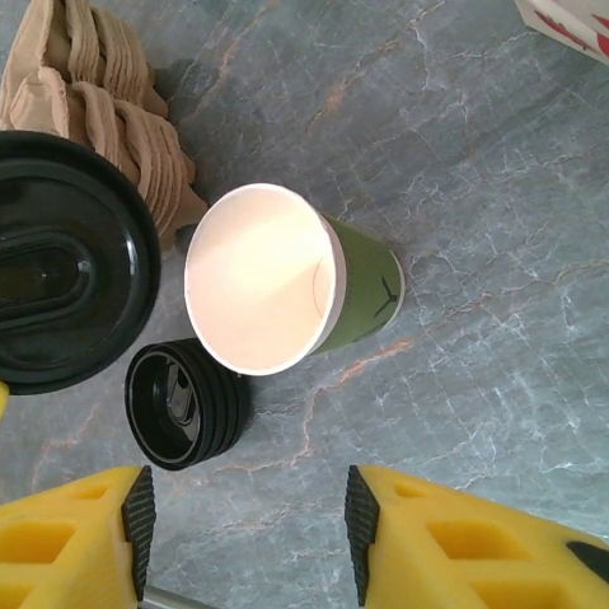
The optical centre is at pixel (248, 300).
With x right, y down, z forward as the camera axes, give the position of the cup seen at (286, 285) relative to the gripper's fingertips in cm. -> (2.4, -4.5, 21.5)
Please state where the round black lid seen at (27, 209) is relative to the camera as three numbers (x, y, z) in cm, using axes x right, y down, z forward. -> (-7.2, -3.0, 16.1)
